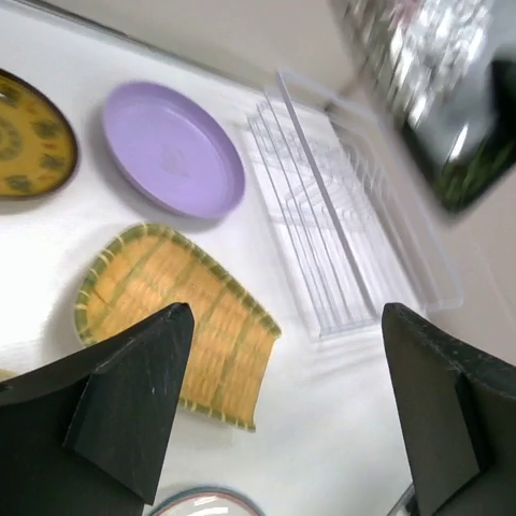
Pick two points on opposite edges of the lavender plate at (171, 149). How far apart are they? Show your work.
Real size: about 19.4 cm
Opposite edges: (109, 97), (237, 204)
Apparent size = sqrt((237 - 109)^2 + (204 - 97)^2) = 167 px
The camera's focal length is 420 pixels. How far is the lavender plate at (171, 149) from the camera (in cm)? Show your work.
Depth = focal length * real size / apparent size = 420 * 19.4 / 167 = 48.8 cm
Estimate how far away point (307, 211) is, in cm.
72.1
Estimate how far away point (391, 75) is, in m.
0.246
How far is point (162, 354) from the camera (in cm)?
12.0
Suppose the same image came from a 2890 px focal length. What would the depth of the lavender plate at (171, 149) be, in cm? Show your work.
Depth = focal length * real size / apparent size = 2890 * 19.4 / 167 = 335.7 cm
